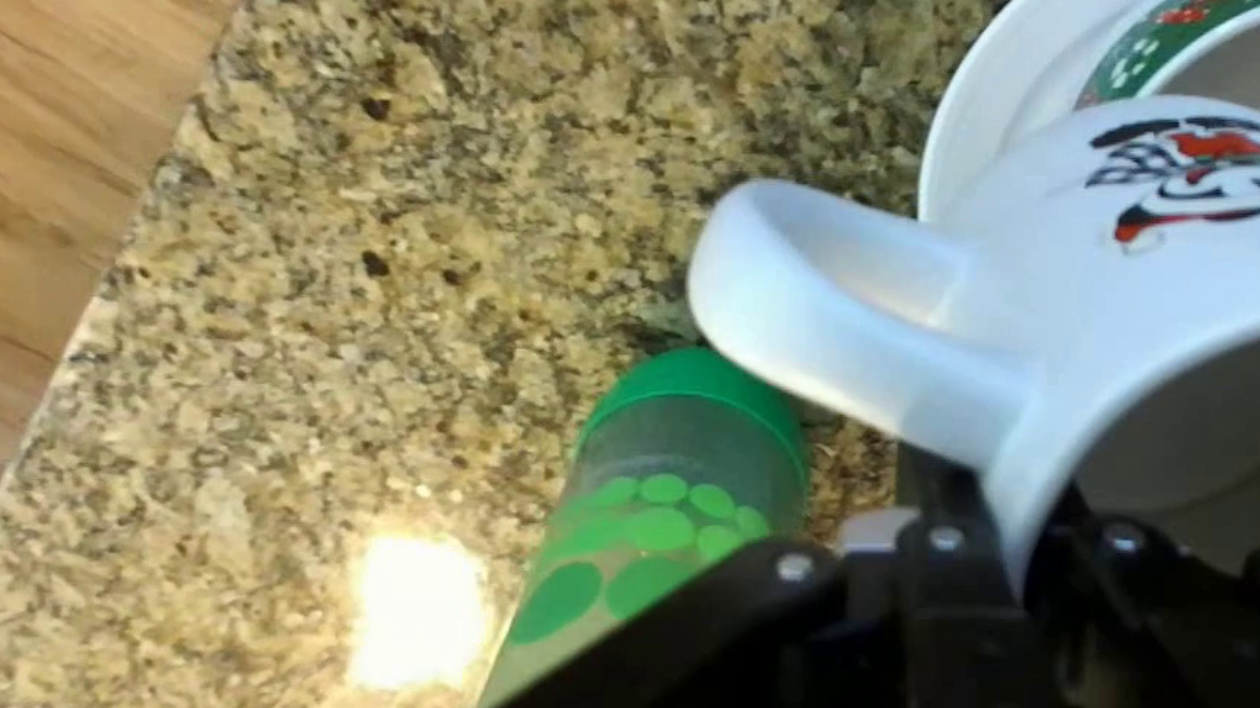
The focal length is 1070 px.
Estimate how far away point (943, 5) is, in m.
0.348
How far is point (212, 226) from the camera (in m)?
0.406
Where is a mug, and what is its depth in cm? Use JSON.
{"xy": [1184, 324], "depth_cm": 13.0}
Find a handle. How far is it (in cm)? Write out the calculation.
Location: (776, 269)
Edge pixels: (699, 241), (1028, 381)
Size in the image = √((1028 - 699)² + (381 - 241)²) = 358 px
Real size ≈ 5.3 cm
Depth = focal length × real size / size in the image = 1070 × 5.3 / 358 = 15.8 cm
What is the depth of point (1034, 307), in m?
0.153
